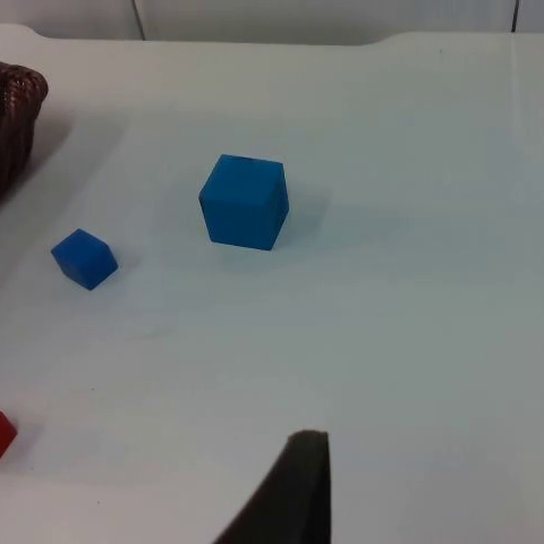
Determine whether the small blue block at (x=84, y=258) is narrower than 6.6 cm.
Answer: yes
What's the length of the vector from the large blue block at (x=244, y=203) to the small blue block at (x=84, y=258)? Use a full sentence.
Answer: A string stretched from the large blue block at (x=244, y=203) to the small blue block at (x=84, y=258) would measure 12.0 cm.
